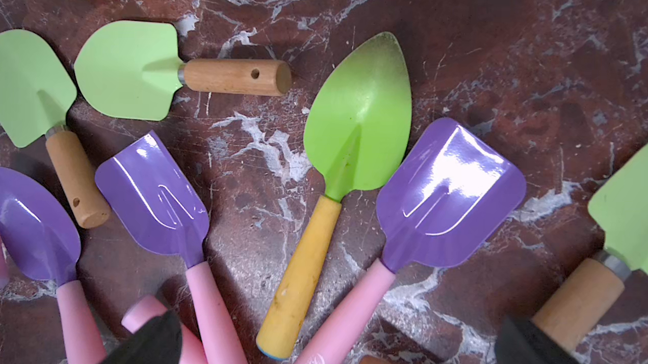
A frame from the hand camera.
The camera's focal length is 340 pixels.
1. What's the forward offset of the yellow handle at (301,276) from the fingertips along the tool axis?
10.3 centimetres.
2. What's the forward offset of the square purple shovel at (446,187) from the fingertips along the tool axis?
12.3 centimetres.
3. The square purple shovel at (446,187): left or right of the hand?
Right.
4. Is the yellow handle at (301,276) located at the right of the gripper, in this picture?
Nope.
